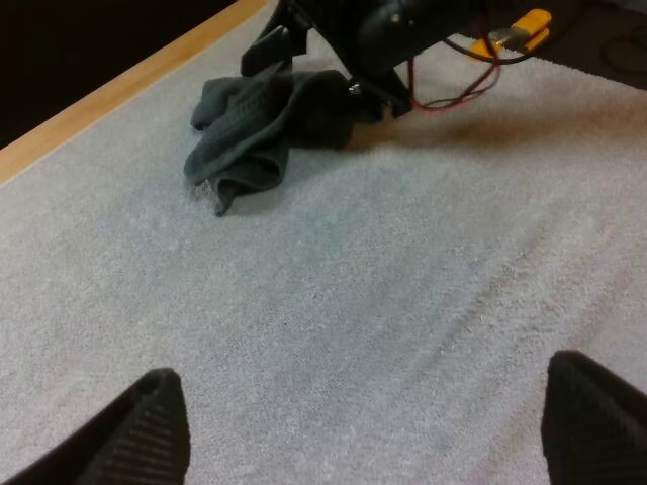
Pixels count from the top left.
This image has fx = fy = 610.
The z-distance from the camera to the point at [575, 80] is 24.1 inches.
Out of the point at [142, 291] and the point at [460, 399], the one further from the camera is the point at [142, 291].
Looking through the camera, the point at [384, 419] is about 15.7 inches away.
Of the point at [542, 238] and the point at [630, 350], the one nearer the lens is the point at [630, 350].
